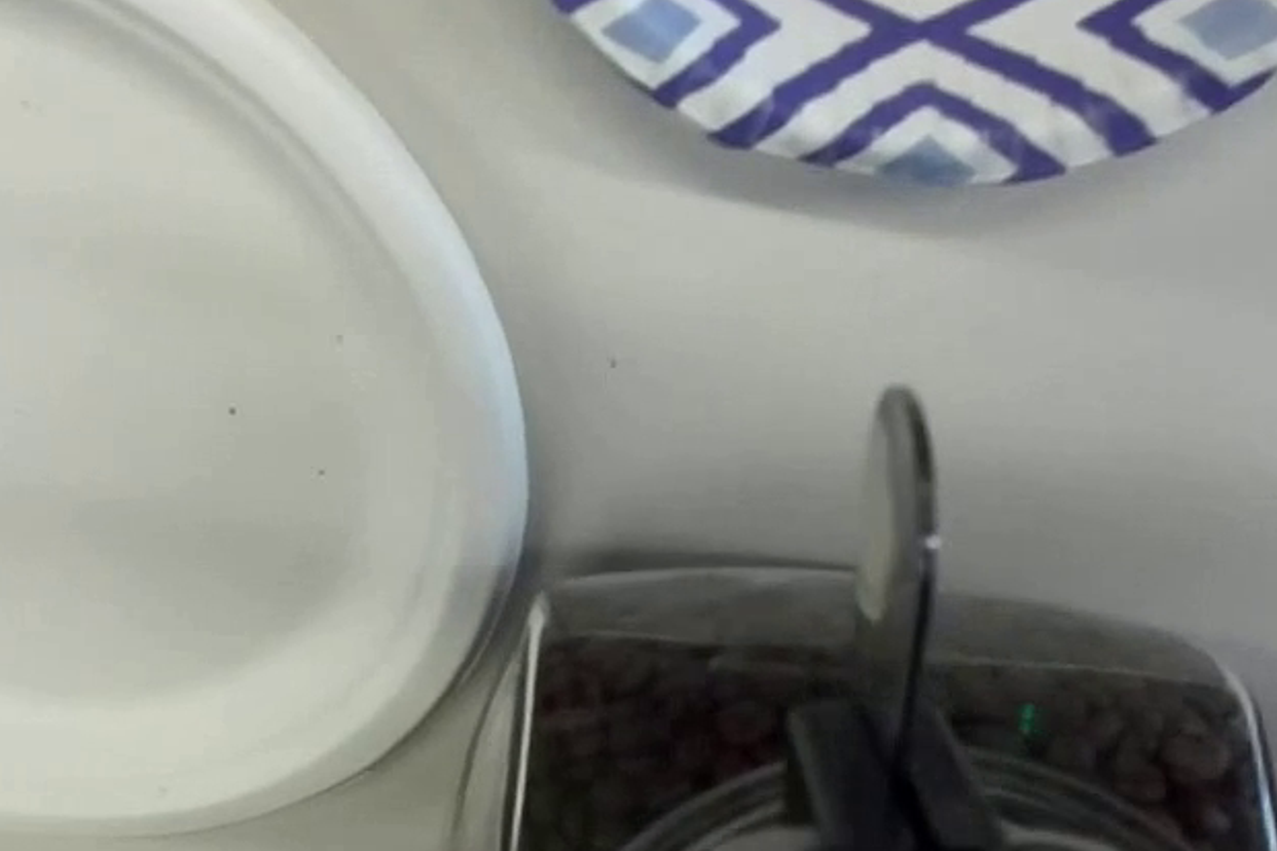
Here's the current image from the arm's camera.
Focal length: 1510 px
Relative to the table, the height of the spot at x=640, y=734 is 3.4 inches.
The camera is 10.7 inches above the table.
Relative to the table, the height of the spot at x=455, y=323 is 0.7 inches.
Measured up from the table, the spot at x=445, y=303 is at 0.7 inches.
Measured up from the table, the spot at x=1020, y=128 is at 1.3 inches.
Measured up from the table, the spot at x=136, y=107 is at 0.0 inches.
